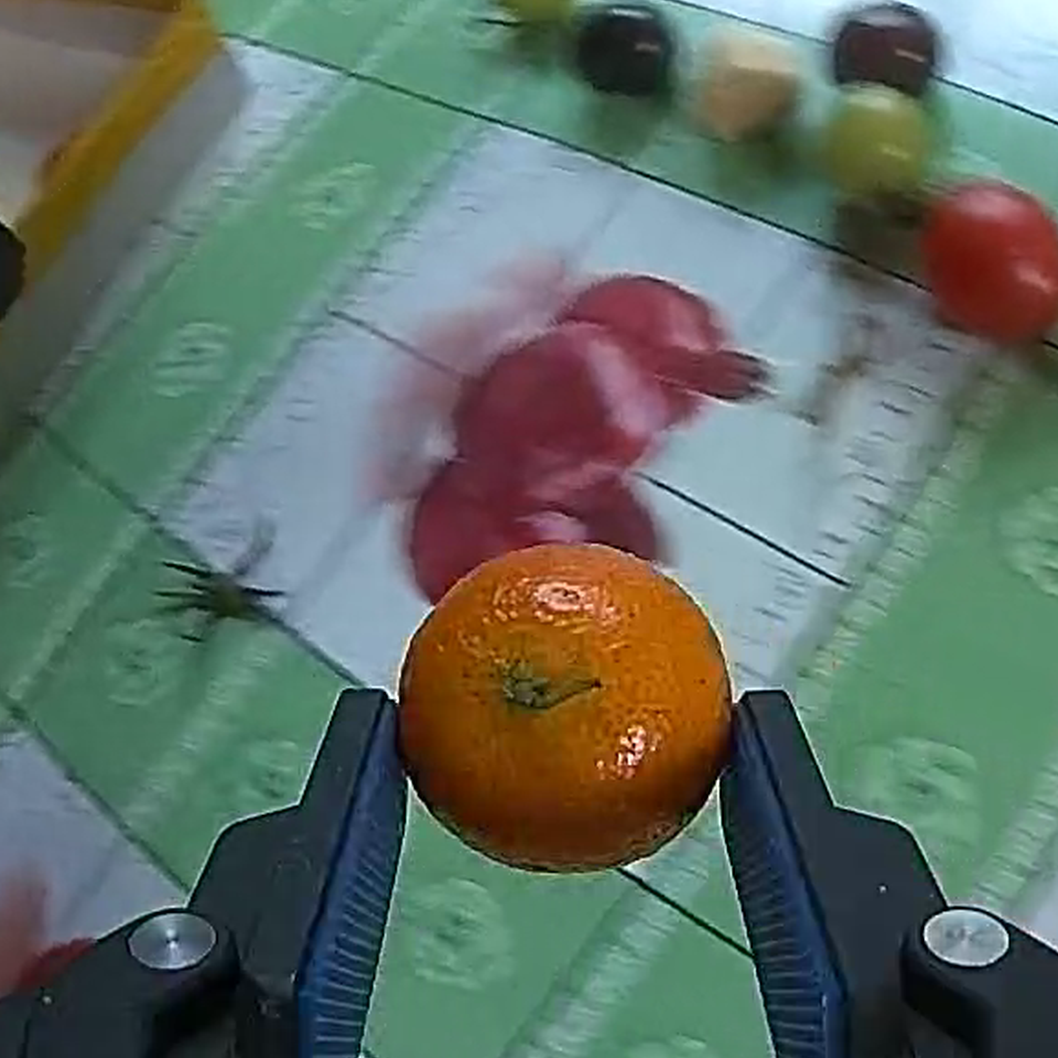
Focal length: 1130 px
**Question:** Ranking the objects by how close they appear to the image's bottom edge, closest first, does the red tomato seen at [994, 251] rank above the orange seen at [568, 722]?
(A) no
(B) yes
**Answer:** A

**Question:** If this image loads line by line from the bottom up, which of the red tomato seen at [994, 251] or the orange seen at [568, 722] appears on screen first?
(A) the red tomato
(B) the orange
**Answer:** B

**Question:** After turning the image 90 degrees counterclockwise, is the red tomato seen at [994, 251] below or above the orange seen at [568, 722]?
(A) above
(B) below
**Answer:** A

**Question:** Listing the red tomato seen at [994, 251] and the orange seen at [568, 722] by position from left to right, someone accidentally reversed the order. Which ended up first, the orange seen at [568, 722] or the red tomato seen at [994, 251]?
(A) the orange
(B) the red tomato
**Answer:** B

